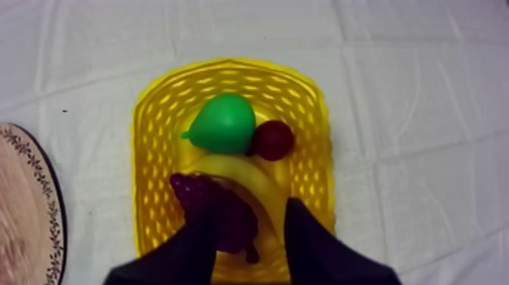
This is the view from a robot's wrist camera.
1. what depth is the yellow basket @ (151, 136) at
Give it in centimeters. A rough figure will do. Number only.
28
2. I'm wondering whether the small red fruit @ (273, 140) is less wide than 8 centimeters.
Yes
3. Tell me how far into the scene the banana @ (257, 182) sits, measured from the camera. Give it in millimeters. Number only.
315
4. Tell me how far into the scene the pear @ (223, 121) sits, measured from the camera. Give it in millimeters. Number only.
300
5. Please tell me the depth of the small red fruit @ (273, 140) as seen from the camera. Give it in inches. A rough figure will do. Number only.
12
